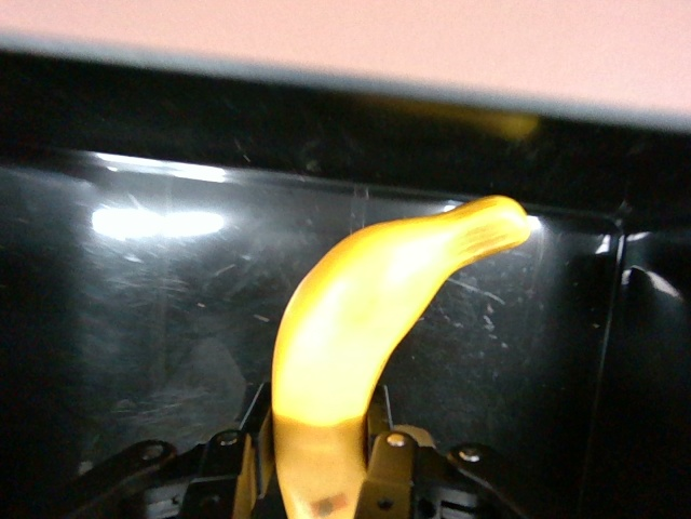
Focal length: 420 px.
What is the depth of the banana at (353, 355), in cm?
13.7
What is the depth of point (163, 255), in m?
0.193
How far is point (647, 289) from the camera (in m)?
0.176
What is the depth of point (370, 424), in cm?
13.2
